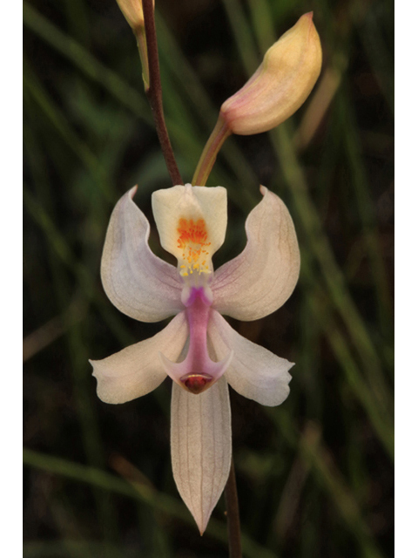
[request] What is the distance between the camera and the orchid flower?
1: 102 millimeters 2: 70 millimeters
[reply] 2: 70 millimeters
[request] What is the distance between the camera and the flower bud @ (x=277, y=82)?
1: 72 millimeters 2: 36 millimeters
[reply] 1: 72 millimeters
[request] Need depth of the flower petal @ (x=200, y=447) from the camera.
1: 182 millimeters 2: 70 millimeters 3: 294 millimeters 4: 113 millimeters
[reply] 2: 70 millimeters
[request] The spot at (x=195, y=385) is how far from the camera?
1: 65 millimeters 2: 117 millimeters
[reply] 1: 65 millimeters
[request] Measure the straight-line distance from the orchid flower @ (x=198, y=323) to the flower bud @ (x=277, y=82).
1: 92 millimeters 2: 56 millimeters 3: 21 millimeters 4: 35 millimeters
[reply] 3: 21 millimeters
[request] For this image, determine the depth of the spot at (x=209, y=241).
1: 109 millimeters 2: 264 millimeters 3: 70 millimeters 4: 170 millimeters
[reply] 3: 70 millimeters
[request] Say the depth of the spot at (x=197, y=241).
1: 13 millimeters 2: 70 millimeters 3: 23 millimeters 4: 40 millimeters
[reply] 2: 70 millimeters
